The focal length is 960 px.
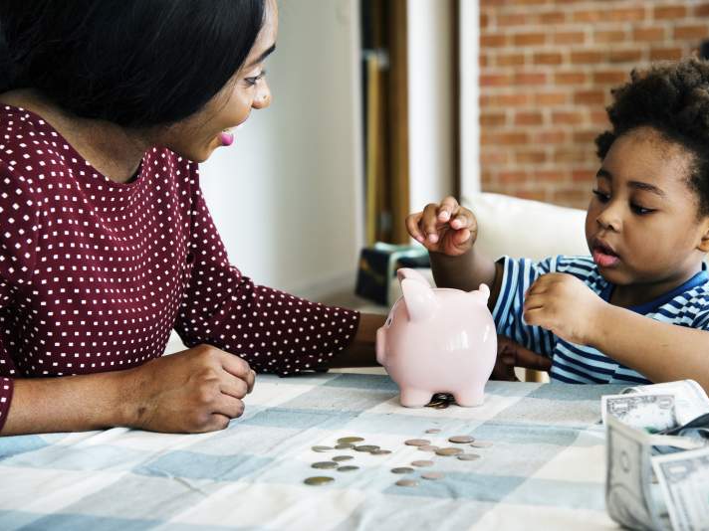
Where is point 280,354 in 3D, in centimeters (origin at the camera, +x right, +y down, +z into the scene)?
(-10, 12, 128)

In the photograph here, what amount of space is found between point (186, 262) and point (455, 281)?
15.8 inches

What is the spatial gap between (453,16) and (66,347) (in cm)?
481

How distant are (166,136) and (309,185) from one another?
3.87 metres

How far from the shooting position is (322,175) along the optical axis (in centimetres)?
517

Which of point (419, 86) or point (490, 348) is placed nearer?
point (490, 348)

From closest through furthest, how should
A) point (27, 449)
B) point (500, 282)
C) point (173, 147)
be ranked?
point (27, 449)
point (173, 147)
point (500, 282)

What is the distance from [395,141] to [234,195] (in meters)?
1.58

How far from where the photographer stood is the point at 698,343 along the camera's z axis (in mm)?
1063

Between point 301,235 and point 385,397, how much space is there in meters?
3.87

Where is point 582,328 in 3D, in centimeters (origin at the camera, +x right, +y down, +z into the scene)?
(26, 7, 110)

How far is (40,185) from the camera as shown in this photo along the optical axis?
102 centimetres

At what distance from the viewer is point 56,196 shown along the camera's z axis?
3.41 ft

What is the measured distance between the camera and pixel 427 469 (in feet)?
2.70

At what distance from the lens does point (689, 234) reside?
51.2 inches

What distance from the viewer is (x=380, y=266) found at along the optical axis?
10.1 ft

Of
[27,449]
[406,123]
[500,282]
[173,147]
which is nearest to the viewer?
[27,449]

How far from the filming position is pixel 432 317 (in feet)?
3.45

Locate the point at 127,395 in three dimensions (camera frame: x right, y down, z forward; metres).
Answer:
(-0.23, 0.13, 1.00)

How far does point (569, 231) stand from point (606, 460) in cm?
164

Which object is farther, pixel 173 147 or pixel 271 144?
pixel 271 144

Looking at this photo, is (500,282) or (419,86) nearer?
(500,282)

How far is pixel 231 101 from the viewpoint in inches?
44.2
